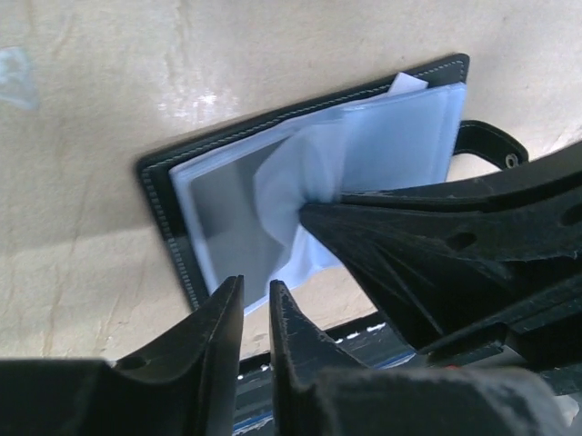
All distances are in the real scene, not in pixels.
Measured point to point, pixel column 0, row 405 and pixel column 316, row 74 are 5.9 in apart.
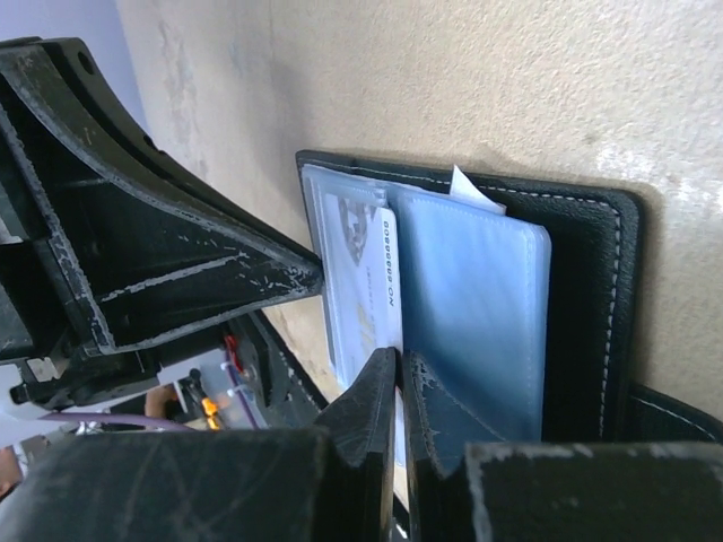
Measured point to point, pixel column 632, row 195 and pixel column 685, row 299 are 0.8 in apart.
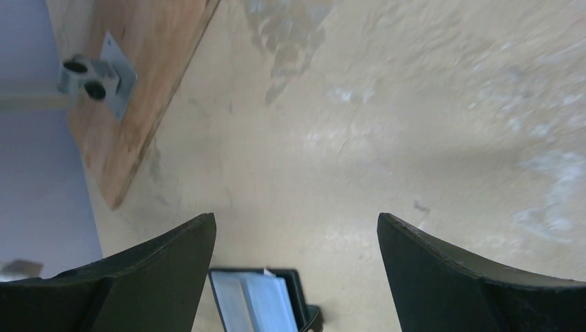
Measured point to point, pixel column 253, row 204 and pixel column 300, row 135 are 4.2 in apart.
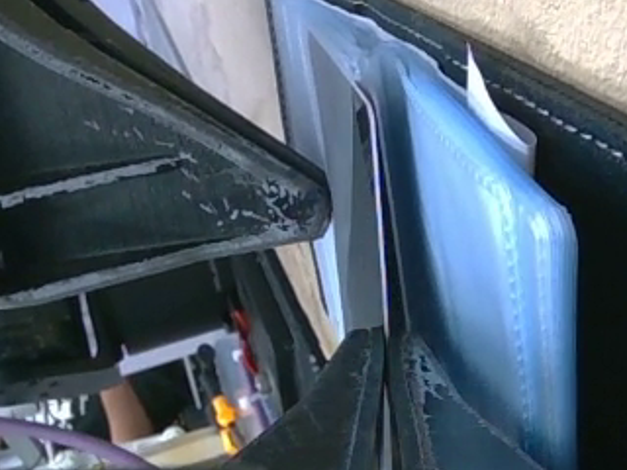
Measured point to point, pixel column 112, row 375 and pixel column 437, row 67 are 12.4 in apart.
